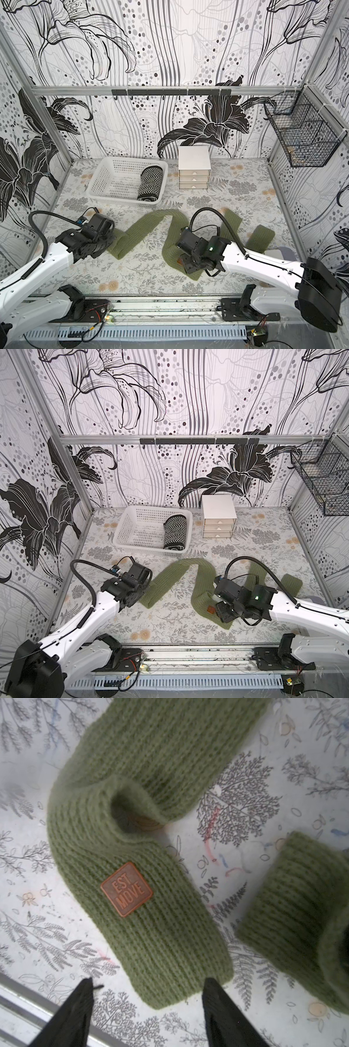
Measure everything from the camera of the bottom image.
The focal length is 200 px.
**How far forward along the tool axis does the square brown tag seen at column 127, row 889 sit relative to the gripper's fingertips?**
around 7 cm

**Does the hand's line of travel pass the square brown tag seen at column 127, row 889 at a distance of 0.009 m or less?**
no

